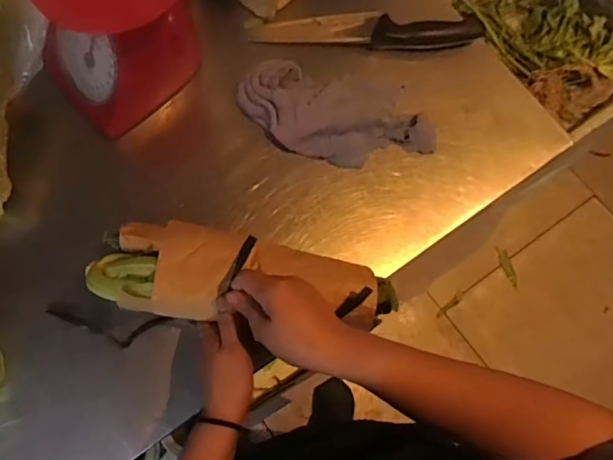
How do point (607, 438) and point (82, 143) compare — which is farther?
point (82, 143)

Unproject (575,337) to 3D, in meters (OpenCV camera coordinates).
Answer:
(0.771, 0.322, 1.510)

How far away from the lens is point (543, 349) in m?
1.498

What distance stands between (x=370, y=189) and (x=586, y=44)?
28.44 inches

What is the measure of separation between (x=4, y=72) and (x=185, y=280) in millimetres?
318

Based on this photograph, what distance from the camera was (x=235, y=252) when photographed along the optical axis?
48.0 cm

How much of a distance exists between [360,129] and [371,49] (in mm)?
134

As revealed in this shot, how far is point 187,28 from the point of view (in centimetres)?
58.2

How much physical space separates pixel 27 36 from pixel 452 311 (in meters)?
1.304

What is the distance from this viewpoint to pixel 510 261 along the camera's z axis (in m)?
1.541

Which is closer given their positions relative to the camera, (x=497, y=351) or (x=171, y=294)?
(x=171, y=294)

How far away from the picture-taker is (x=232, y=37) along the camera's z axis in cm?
74.1

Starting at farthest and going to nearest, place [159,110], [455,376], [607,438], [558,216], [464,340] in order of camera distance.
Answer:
[558,216] > [464,340] > [159,110] > [455,376] > [607,438]

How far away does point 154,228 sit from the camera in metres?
0.482

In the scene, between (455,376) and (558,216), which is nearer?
(455,376)

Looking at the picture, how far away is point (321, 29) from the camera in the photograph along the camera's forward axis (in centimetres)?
66.8

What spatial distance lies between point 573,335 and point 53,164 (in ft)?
4.837

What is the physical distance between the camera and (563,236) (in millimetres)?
1583

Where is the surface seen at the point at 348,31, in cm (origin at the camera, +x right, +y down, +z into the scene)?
(4.9, -25.2, 65.9)

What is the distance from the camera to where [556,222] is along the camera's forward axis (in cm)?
159.3

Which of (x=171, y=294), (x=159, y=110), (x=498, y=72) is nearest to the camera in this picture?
(x=171, y=294)

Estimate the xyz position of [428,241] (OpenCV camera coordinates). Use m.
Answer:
(0.144, 0.017, 0.611)

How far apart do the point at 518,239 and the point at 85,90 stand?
4.398 ft
